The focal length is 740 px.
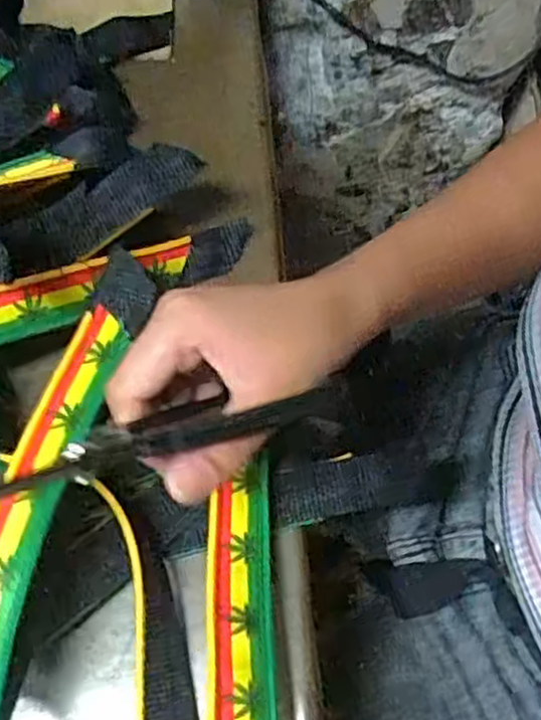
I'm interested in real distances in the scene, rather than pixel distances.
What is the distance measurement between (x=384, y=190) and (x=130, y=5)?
309mm

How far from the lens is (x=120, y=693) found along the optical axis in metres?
0.31

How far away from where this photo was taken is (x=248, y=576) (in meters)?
0.31

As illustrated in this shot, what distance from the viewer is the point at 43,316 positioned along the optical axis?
1.136 ft

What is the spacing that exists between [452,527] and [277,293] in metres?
0.24

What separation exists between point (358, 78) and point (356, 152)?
0.305 ft

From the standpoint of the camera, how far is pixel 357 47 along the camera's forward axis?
1.702 feet

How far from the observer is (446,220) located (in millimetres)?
346

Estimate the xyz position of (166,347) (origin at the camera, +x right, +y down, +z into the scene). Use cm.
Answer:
(-4.0, -0.5, 28.7)

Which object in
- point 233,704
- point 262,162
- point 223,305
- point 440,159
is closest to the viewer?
point 233,704

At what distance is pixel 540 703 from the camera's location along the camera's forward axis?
41.8 cm

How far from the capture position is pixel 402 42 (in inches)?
20.44

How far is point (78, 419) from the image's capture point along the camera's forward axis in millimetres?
306

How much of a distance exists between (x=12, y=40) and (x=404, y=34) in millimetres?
263

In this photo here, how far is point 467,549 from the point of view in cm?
45.4

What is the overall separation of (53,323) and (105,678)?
15.7cm

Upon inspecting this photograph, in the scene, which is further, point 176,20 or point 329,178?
point 329,178

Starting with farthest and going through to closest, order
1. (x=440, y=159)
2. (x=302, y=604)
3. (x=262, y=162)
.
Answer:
1. (x=440, y=159)
2. (x=262, y=162)
3. (x=302, y=604)

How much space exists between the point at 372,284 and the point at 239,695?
0.561 feet

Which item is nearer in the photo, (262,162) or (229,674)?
(229,674)

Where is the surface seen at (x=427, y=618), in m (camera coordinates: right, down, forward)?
(0.096, 0.157, 0.444)

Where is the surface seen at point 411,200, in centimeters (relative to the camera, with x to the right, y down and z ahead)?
(13.7, -15.4, 70.2)
